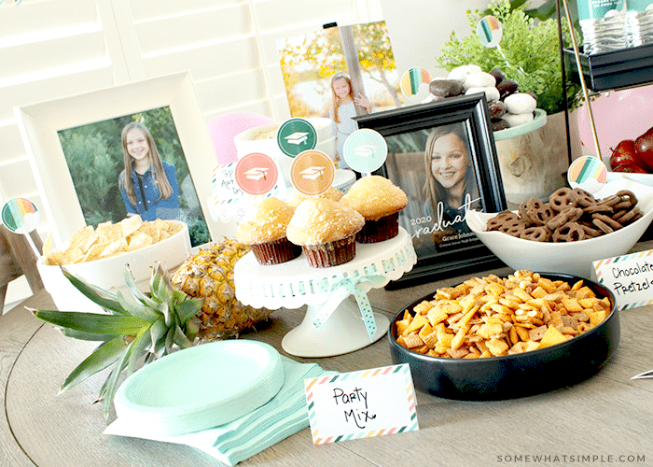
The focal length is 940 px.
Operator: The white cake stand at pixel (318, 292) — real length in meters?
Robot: 0.200 meters
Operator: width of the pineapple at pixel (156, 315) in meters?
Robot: 0.113 meters
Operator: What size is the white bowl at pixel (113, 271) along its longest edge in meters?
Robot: 0.193 meters
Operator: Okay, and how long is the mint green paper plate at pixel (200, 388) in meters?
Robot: 0.182 meters
